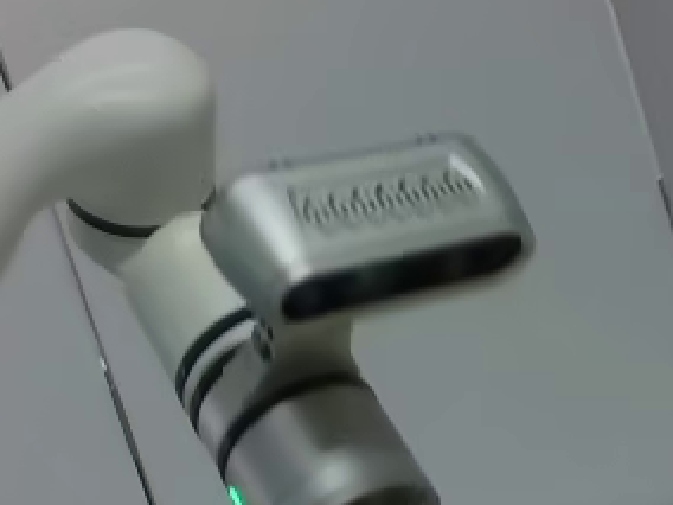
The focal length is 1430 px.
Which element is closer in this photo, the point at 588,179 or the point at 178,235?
the point at 178,235

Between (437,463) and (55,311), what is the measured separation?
0.855ft

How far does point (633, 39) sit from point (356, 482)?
581 mm

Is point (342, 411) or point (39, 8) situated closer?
point (342, 411)

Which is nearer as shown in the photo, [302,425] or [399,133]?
[302,425]

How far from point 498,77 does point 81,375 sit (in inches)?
12.95

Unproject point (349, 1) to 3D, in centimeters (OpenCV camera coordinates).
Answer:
(0.9, -15.8, 91.8)

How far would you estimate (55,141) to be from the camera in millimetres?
492

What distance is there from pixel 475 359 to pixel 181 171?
45.9 centimetres

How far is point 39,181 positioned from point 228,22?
1.377 feet

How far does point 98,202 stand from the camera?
0.512 meters

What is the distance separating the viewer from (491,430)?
0.937 metres

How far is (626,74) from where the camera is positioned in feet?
3.166

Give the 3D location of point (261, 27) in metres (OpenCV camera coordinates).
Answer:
(-0.046, -0.139, 0.903)

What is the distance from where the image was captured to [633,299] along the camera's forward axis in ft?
3.162

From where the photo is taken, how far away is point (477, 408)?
0.935 m

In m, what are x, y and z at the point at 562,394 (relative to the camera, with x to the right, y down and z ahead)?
(0.152, 0.095, 0.950)

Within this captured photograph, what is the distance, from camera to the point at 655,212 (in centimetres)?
96.8

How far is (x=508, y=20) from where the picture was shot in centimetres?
94.5

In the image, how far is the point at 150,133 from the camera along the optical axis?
495mm

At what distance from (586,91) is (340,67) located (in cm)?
17.0
